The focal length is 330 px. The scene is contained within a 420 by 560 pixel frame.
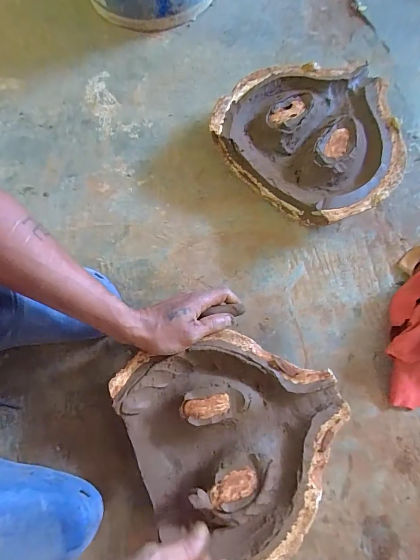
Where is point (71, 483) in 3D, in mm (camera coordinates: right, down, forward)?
(-178, 260, 419)

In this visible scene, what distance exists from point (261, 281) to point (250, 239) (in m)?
0.07

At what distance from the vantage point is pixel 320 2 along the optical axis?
2.029ft

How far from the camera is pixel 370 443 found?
437 mm

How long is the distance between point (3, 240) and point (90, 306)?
0.347ft

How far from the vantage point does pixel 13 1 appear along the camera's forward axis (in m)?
0.68

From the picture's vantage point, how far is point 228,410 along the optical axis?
0.40m

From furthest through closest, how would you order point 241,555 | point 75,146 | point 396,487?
1. point 75,146
2. point 396,487
3. point 241,555

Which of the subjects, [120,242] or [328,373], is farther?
[120,242]

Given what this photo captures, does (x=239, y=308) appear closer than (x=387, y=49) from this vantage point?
Yes

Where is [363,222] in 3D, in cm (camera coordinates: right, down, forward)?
(23.9, -9.0, 51.2)

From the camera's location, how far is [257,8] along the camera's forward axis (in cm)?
61.4

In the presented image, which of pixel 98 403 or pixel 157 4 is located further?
pixel 157 4

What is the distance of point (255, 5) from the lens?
2.020 feet

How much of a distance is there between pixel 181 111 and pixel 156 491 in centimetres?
57.6

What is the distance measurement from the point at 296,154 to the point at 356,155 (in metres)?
0.08

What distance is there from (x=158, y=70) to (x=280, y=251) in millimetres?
395

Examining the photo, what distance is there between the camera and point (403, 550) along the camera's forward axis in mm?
405

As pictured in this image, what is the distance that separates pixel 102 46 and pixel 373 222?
23.81 inches

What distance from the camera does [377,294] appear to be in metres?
0.49

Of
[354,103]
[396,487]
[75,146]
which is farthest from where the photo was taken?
[75,146]

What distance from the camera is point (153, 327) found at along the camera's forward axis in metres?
0.39

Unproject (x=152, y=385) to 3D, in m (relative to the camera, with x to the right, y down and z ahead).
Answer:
(-0.074, 0.135, 0.420)
